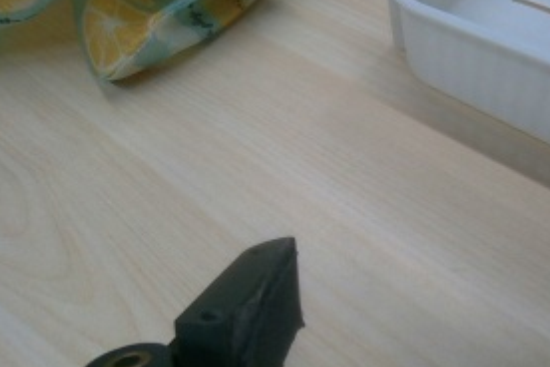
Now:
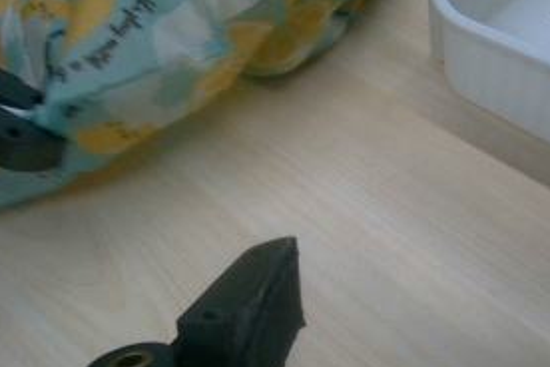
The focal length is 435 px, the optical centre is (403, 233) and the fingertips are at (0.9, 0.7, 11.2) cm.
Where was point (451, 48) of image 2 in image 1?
[411, 35]
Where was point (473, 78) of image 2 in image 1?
[437, 65]
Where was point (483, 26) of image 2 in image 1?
[447, 15]
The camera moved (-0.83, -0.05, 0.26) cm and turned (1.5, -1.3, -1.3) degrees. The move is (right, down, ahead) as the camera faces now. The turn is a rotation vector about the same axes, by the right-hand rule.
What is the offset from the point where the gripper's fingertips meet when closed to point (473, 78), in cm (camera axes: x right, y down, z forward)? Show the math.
Match in image 1: (437, 65)
Lens distortion: small
Corrected for the turn = (437, 65) rotated by (-1.5, 1.3, 1.3) degrees = (450, 79)
Parallax in x = 450 - 473 = -23 px
Pixels from centre = 450 - 403 = 47 px
Depth = (focal length · move right - pixels from centre · move ahead) / parallax = (435 · (-0.83) - 47 · 0.26) / (-23) = (-361.05 - 12.22) / (-23) = -373.27 / (-23) = 16.2 cm
Right of the camera = (x - centre x) · depth / focal length = (473 - 403) · 16.2 / 435 = 2.6 cm
Down from the camera = (y - centre y) · depth / focal length = (78 - 233) · 16.2 / 435 = -5.8 cm
From the fingertips = (right, down, depth) - fingertips = (2.6, -5.8, 16.2) - (0.9, 0.7, 11.2) = (1.7, -6.5, 5.0) cm
Between the fingers? no
